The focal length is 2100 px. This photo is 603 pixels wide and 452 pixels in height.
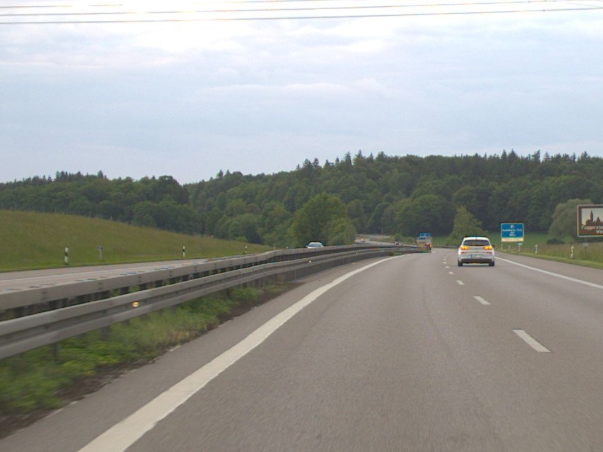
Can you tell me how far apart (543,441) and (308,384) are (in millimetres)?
5287

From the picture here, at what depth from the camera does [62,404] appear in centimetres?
1773

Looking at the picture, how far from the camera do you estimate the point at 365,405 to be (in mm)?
18065

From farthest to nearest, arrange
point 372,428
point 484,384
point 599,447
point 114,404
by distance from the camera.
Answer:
1. point 484,384
2. point 114,404
3. point 372,428
4. point 599,447

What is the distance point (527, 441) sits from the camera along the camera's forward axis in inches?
589

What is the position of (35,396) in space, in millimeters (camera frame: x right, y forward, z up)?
(-2220, 17697, -1419)

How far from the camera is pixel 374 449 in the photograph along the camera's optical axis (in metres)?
14.4

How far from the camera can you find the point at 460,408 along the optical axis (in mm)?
17564

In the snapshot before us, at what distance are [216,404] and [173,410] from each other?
905 millimetres

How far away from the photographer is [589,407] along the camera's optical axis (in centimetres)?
1791

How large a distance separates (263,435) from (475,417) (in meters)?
2.27

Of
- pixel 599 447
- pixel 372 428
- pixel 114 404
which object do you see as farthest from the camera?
pixel 114 404

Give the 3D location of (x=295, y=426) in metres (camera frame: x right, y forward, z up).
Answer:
(-0.04, 16.03, -1.52)

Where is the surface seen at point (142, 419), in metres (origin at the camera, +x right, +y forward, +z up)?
(-1.24, 16.44, -1.50)

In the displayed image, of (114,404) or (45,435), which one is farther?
(114,404)

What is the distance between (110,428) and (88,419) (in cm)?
74

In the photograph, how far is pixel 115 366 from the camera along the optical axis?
74.8 feet

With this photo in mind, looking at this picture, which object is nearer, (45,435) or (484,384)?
(45,435)

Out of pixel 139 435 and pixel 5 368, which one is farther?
pixel 5 368

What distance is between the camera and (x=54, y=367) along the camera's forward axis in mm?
20304

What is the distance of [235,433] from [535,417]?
9.28 ft

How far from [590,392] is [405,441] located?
188 inches

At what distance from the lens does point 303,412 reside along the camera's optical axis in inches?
681
